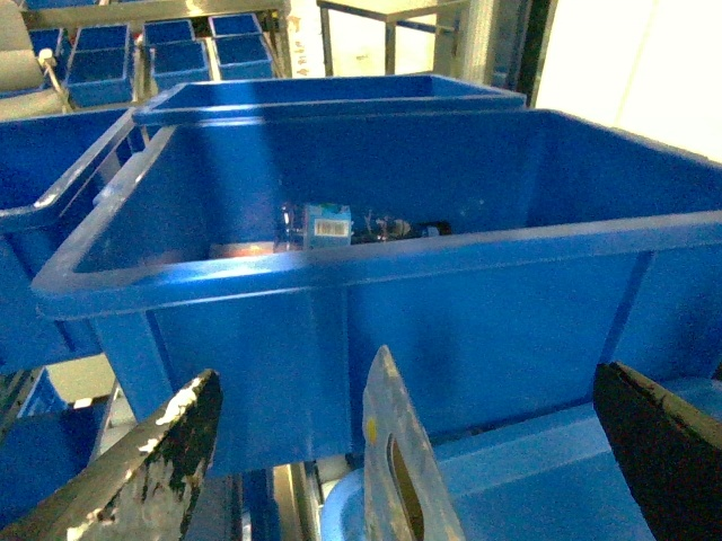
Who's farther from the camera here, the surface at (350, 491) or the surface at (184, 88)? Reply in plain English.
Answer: When the surface at (350, 491) and the surface at (184, 88) are compared by camera distance, the farther is the surface at (184, 88).
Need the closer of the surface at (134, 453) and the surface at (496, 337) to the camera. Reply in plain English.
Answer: When the surface at (134, 453) and the surface at (496, 337) are compared by distance to the camera, the closer is the surface at (134, 453).
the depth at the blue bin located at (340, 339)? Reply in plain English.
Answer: In camera coordinates, the blue bin located at (340, 339) has a depth of 26.2 cm.
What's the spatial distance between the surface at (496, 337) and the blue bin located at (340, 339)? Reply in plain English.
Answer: The surface at (496, 337) and the blue bin located at (340, 339) sit about 10.2 cm from each other.
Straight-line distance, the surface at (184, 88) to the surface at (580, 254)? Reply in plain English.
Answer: The surface at (184, 88) and the surface at (580, 254) are 63.1 cm apart.
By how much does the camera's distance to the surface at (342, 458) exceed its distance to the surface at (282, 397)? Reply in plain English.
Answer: The front-to-back separation from the surface at (282, 397) back to the surface at (342, 458) is 6.9 cm.
